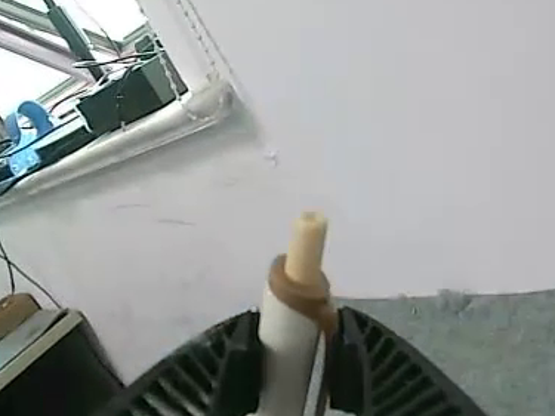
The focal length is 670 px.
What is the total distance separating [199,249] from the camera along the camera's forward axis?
37.09 inches

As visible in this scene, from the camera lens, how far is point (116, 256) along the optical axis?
1099mm

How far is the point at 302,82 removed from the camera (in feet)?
2.079

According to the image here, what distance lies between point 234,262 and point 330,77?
0.374 m

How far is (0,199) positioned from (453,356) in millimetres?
918

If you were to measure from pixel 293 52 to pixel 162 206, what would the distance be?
381 millimetres

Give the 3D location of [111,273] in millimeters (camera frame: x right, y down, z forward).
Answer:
(-275, 108, 1147)

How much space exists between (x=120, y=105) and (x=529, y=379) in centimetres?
65.4

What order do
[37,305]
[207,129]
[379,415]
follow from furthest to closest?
[37,305] > [207,129] > [379,415]

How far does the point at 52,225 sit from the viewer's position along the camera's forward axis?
1.165 meters

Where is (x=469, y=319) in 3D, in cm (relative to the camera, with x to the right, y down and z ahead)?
(18.4, 10.6, 62.7)

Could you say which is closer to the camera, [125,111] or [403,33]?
[403,33]

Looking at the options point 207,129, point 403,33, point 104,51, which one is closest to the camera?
point 403,33

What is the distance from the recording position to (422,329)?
0.656m

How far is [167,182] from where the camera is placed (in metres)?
0.883

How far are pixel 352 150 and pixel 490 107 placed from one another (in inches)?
6.30

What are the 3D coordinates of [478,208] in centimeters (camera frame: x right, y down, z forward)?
(18.7, 0.0, 60.6)

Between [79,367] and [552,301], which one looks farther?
[79,367]

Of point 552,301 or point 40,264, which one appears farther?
point 40,264

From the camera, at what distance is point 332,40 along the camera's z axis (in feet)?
1.905

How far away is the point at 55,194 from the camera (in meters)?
1.087

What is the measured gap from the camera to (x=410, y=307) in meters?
0.706

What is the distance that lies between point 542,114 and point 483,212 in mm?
126
